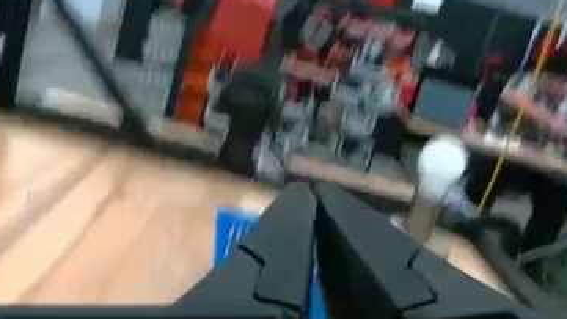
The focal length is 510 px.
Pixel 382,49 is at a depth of 2344 millimetres.
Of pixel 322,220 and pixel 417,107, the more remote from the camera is pixel 417,107.
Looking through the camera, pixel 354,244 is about 76 millimetres away.
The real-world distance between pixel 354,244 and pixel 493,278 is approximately 676 millimetres.
